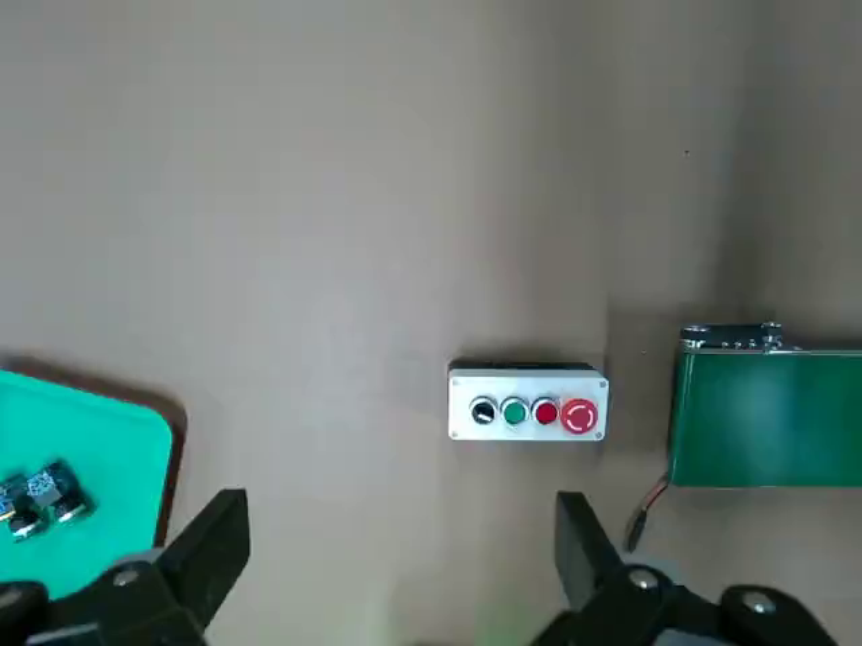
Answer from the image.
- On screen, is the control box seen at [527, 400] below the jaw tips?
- No.
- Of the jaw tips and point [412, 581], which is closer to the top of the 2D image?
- The jaw tips are nearer the top of the 2D image than point [412, 581].
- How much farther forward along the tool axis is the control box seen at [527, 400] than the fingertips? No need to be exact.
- 0.40 meters ahead.
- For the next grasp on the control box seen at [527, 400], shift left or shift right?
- Right, that's it.
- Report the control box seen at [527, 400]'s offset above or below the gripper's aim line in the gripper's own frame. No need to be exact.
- Shift 0.07 meters down.
